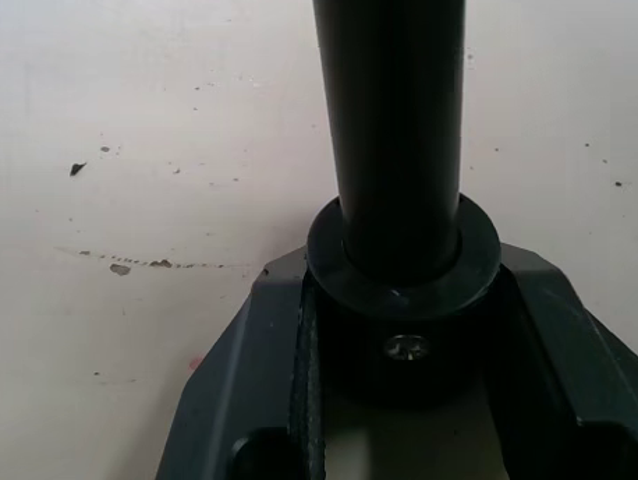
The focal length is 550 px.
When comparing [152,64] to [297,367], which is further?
[152,64]

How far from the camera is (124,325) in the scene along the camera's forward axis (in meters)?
0.10

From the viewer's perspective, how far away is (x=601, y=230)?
0.11 meters

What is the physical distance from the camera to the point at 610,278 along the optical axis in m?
0.10

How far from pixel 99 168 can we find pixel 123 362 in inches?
2.19

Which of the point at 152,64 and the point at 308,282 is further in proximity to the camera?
the point at 152,64

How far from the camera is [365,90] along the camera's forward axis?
5.9cm

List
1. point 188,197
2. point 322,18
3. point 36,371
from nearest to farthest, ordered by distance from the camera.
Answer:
point 322,18, point 36,371, point 188,197

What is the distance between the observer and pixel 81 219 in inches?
4.89

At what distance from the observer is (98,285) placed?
0.11 metres

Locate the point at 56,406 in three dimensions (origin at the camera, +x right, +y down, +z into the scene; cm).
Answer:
(-4.4, 2.8, 9.5)

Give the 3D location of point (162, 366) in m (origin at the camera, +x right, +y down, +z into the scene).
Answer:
(-0.027, 0.022, 0.098)

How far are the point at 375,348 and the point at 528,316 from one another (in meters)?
0.02

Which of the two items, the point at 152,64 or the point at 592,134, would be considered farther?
the point at 152,64

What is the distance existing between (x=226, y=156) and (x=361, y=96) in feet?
0.25

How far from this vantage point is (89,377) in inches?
3.86

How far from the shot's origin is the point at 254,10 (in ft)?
0.59

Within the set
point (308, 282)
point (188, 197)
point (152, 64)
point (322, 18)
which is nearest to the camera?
point (322, 18)

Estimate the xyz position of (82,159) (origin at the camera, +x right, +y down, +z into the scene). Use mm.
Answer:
(-59, -20, 137)

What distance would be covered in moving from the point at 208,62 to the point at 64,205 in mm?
61

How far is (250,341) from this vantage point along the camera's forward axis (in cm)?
6.7

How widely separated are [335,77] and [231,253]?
5.9cm

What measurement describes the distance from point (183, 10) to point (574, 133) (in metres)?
0.13
